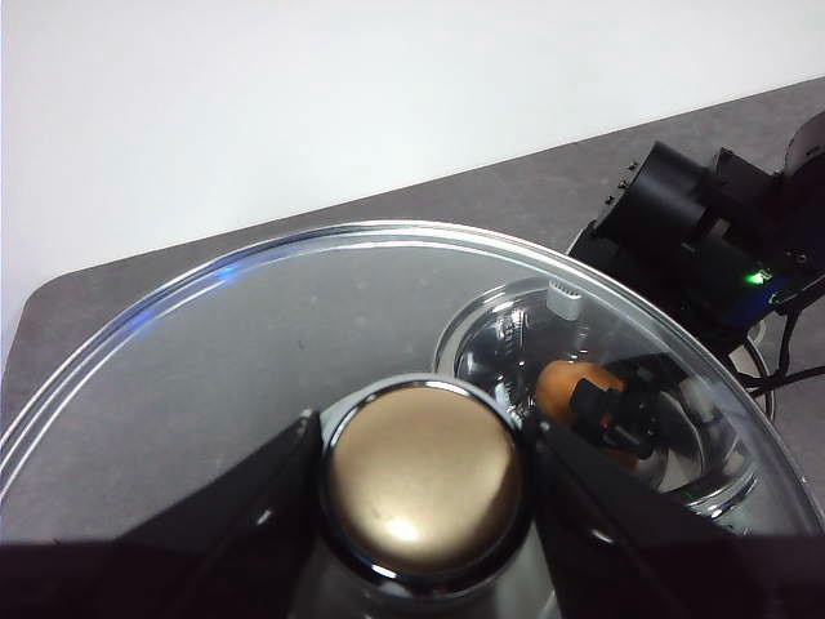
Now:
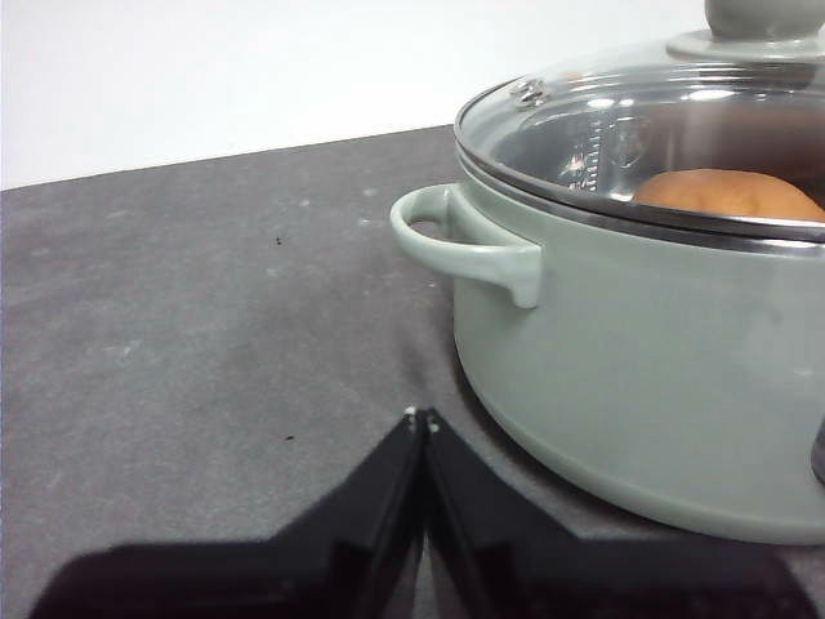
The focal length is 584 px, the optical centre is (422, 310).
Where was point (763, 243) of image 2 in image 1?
hidden
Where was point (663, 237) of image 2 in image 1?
hidden
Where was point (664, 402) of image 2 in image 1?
hidden
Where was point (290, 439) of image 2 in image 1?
hidden
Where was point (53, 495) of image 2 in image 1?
hidden
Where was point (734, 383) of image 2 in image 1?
hidden
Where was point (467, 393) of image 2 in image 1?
hidden
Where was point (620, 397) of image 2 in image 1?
hidden
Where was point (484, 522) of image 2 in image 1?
on the gripper
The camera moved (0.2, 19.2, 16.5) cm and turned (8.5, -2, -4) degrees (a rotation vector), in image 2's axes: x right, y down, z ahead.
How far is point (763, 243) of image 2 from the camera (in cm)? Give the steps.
In image 1: hidden, so can't triangulate
Estimated depth ≈ 15.9 cm
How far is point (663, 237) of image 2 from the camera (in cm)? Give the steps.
In image 1: hidden, so can't triangulate
Estimated depth ≈ 17.1 cm
